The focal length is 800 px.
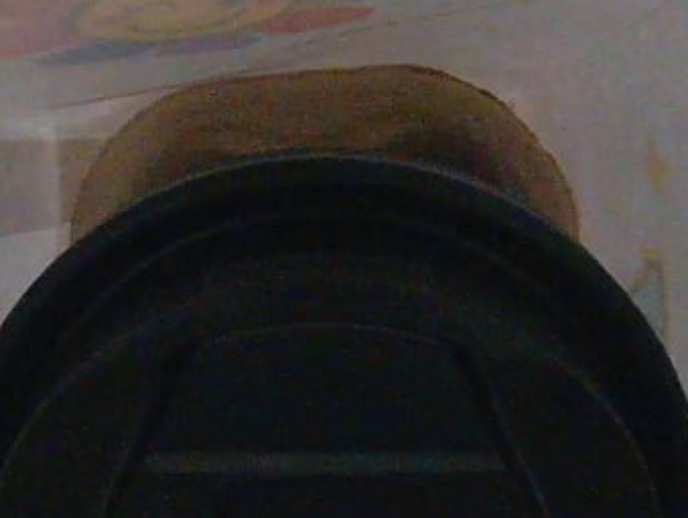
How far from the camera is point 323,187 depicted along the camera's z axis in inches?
3.23

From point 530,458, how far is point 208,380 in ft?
0.102

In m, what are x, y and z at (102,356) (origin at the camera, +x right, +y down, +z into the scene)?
(-0.022, 0.009, 0.072)

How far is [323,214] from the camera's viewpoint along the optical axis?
8.3cm

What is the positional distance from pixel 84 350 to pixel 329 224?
0.028m

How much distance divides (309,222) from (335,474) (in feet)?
0.084

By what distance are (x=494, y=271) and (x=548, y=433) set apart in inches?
0.75

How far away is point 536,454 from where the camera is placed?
0.075m

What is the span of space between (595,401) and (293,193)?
0.117ft

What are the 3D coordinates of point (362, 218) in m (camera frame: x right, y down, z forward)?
(0.002, -0.004, 0.084)

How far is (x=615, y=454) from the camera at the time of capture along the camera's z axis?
75 mm

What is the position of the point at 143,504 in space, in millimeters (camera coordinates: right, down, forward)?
(-19, 23, 74)

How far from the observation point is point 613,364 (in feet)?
0.294

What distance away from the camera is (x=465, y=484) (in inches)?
2.96

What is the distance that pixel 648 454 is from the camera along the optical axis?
0.093 meters

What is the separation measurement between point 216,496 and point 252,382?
0.012 meters

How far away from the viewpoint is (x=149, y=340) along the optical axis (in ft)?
0.236

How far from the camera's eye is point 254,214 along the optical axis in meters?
0.082
